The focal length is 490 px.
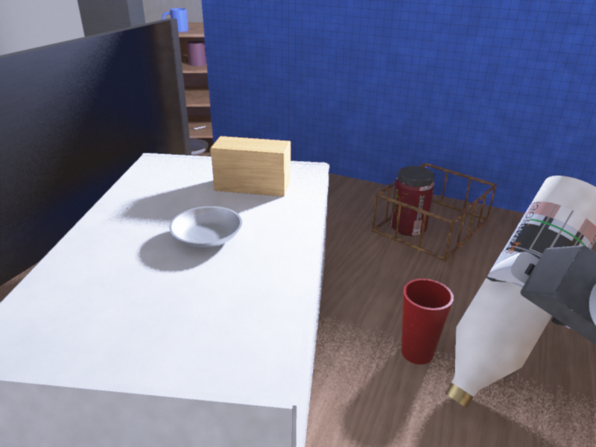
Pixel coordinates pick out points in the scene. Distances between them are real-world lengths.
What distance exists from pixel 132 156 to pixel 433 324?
86.4cm

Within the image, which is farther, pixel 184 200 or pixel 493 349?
pixel 184 200

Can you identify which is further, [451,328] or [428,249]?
[428,249]

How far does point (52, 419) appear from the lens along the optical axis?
0.437 m

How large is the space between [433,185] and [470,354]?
42.3 cm

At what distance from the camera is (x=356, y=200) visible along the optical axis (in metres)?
1.119

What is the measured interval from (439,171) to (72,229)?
78.8cm

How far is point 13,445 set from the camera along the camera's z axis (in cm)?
46.4

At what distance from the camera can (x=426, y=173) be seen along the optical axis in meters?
0.948

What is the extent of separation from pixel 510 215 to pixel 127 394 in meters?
0.903

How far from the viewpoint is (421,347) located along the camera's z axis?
0.677 m

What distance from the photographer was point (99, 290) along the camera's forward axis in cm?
52.1

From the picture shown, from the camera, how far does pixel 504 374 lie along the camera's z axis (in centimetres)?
59.7

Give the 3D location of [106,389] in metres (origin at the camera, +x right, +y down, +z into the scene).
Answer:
(-0.159, 0.137, 0.409)

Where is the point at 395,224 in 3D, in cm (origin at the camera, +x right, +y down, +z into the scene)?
(19.6, 0.2, 99.0)

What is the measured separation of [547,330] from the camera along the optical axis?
0.761 m

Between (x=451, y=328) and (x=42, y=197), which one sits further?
(x=42, y=197)
